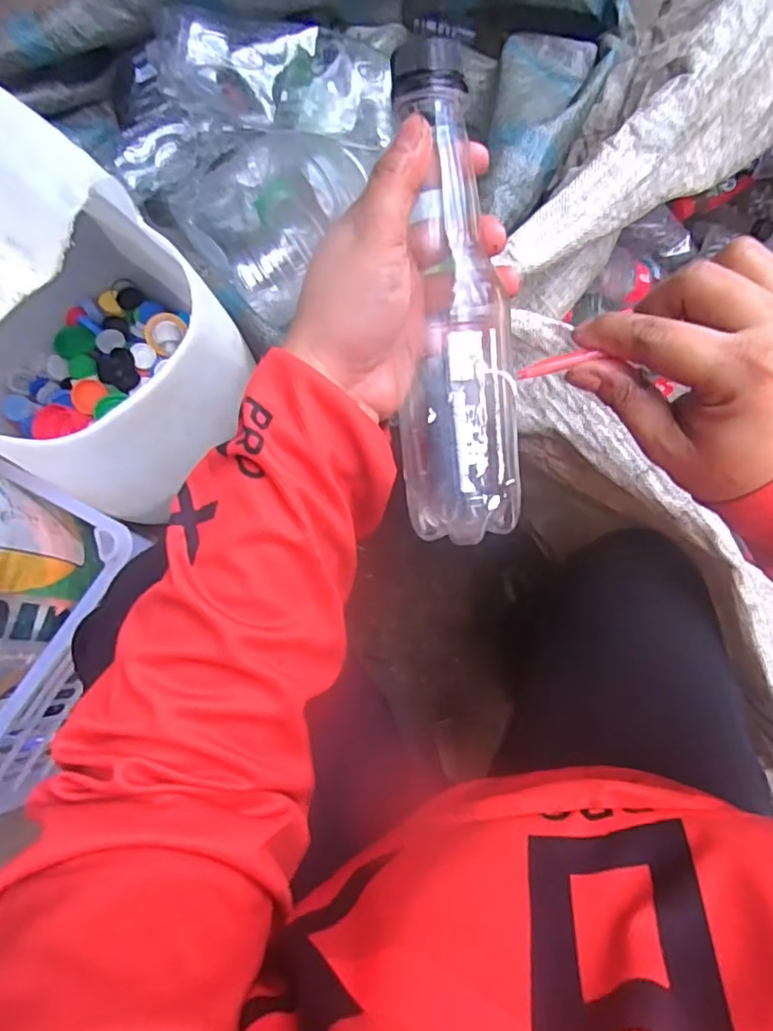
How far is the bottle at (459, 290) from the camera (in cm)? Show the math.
Edge pixels: (433, 32), (466, 545)
Real size ≈ 22.9 cm
Size in the image = √((466 − 433)² + (545 − 32)²) = 514 px
Focal length ≈ 590 px
Distance from the camera = focal length × real size ÷ size in the image = 590 × 22.9 ÷ 514 = 26.3 cm
